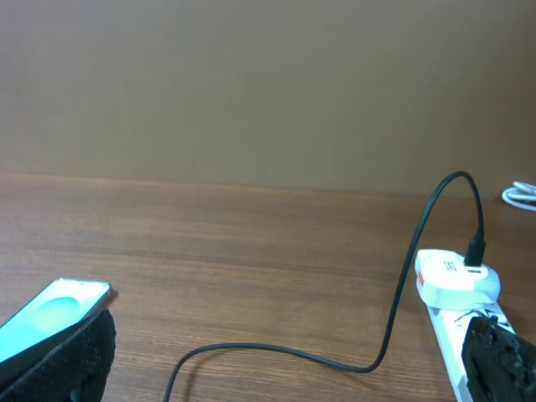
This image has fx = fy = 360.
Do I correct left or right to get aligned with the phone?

My answer: left.

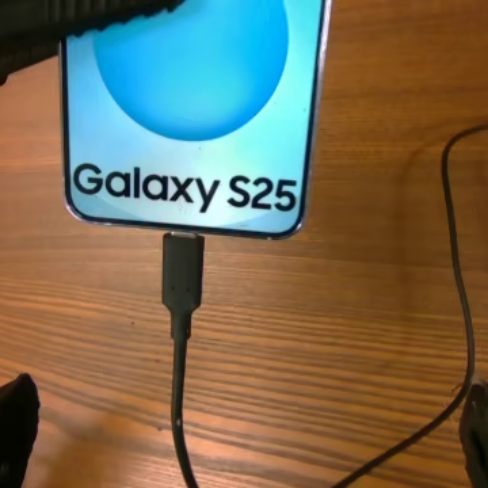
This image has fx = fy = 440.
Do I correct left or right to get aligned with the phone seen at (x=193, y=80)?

My answer: left.

